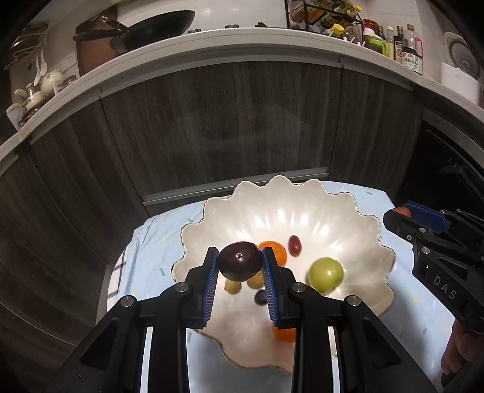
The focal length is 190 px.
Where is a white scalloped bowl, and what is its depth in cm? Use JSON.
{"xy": [328, 224], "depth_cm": 27.9}
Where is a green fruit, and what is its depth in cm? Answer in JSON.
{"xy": [325, 274], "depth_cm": 19.5}
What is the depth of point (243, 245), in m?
0.11
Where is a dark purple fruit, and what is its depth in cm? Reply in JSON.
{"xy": [239, 261], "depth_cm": 10.1}
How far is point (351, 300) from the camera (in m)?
0.06
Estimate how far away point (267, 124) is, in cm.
41.6
